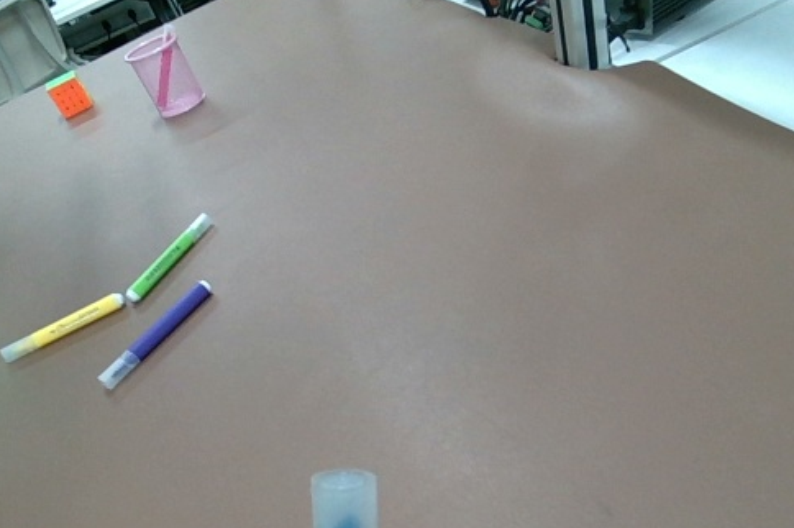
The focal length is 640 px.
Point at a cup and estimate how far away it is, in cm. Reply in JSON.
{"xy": [158, 58], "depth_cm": 96.2}
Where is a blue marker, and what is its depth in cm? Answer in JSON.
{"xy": [343, 492], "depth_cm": 14.5}
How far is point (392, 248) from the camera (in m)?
0.567
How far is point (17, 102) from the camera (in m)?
1.498
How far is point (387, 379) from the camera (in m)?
0.453
